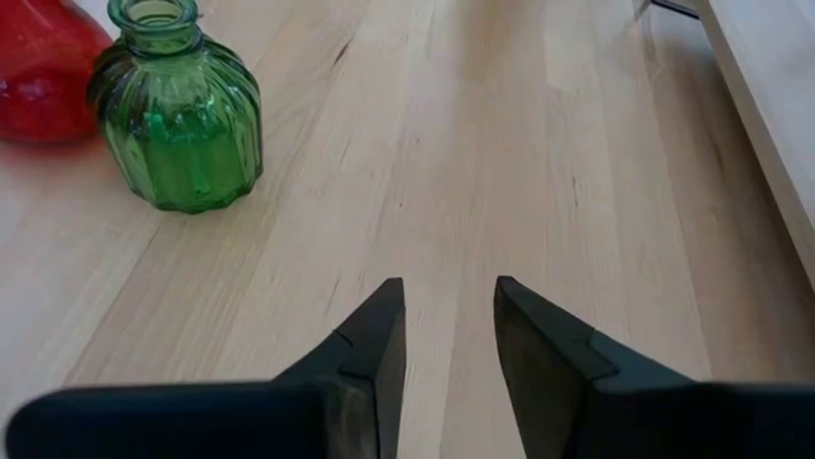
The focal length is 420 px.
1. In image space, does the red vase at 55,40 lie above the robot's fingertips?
yes
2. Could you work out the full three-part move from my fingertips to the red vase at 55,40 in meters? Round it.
left: 0.16, up: 0.07, forward: 0.09
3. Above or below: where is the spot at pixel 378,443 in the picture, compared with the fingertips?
below
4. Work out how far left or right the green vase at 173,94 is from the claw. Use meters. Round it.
left: 0.10
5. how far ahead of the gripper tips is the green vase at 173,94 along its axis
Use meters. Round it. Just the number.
0.07
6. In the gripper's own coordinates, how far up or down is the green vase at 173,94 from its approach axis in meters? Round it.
up: 0.05
